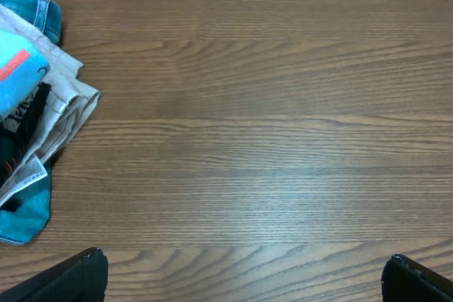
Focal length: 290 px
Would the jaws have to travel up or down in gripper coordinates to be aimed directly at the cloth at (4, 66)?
up
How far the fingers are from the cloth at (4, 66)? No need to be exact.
25 cm
